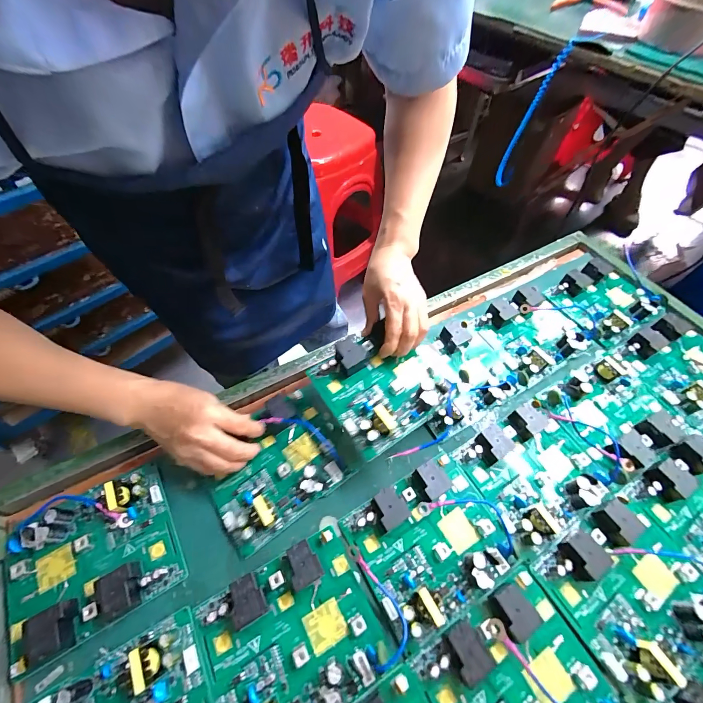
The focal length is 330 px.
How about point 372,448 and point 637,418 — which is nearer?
point 372,448

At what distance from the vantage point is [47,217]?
28.75 inches

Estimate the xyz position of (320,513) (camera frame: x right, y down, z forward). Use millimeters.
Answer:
(-31, 157, 319)

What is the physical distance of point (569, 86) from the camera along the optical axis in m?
1.140

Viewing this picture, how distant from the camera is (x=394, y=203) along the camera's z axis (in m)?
0.353

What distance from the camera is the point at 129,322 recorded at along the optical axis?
0.869 metres

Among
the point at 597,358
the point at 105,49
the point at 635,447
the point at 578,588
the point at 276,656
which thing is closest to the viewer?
the point at 105,49

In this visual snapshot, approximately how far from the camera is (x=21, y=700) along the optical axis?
24.8 centimetres

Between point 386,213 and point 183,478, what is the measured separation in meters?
0.348

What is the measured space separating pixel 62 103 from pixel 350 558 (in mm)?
363

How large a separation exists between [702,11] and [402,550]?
80.7 cm

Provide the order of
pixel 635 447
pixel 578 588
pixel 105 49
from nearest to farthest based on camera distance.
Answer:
pixel 105 49 → pixel 578 588 → pixel 635 447

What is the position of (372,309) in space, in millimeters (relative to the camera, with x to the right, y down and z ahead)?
(23, -46, 362)

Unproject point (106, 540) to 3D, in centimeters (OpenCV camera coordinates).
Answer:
(-22.2, 17.1, 29.8)

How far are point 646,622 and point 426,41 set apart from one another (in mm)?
494

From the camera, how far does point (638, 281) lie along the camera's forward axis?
47.2 cm

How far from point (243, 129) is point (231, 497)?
1.031 feet

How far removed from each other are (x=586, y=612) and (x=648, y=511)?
0.122m

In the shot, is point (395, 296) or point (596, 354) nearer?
point (395, 296)

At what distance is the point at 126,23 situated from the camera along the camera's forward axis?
14.2 cm

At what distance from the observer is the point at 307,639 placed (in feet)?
0.877

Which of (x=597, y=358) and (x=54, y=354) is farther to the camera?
(x=597, y=358)

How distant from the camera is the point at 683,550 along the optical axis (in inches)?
12.12
